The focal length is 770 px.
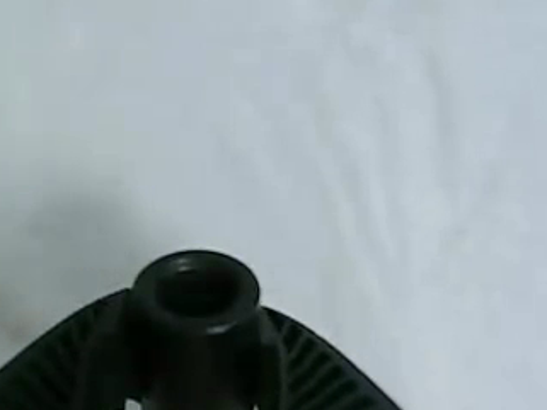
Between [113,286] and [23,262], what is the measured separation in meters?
0.018

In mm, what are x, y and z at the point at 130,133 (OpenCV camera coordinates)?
(-28, -14, 149)

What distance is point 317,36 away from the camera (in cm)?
15.4

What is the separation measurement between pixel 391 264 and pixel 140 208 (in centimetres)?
5.1

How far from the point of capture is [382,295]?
0.154 meters

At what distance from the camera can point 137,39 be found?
150mm

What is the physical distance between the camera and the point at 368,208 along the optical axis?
6.06 inches

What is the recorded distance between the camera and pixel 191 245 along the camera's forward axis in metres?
0.150

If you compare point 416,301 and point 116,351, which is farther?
point 416,301

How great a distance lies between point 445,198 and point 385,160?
14mm

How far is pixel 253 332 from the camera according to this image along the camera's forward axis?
0.382 feet

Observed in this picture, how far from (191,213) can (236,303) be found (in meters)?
0.037

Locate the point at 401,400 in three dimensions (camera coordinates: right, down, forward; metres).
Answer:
(0.025, 0.039, 0.154)

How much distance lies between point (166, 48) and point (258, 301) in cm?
6.0

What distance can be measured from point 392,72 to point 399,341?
0.053m

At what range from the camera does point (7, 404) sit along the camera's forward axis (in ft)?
0.322

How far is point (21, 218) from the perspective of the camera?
0.481ft

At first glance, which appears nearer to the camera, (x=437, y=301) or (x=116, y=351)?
(x=116, y=351)

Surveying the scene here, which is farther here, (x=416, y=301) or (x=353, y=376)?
(x=416, y=301)

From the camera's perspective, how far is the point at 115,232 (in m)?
0.149

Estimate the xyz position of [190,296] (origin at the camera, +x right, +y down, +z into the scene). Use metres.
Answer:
(-0.014, 0.015, 0.124)
